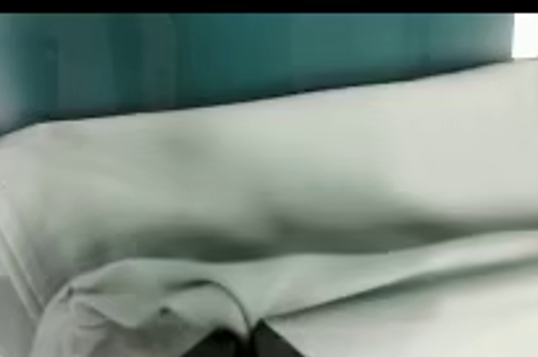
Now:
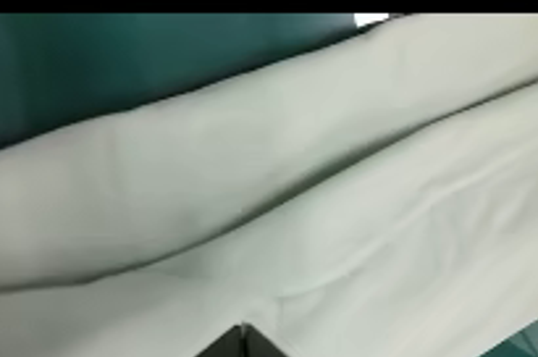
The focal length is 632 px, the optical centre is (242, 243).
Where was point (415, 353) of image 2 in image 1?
out of view
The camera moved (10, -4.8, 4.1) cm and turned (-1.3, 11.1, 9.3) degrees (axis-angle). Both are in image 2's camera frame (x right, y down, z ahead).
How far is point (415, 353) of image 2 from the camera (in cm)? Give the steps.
Match in image 1: out of view, so can't triangulate
Estimated depth ≈ 35.1 cm
